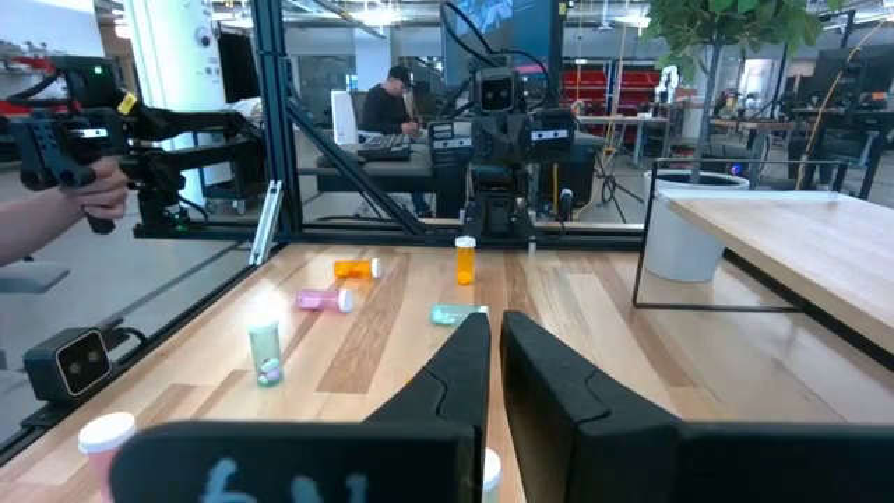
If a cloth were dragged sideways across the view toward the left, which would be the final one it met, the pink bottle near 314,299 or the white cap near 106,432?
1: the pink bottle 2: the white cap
2: the white cap
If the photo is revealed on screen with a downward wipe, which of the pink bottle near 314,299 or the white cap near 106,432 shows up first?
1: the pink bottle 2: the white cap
1: the pink bottle
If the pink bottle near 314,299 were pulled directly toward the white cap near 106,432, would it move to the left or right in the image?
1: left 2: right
1: left
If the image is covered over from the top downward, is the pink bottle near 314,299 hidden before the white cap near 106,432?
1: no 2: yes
2: yes
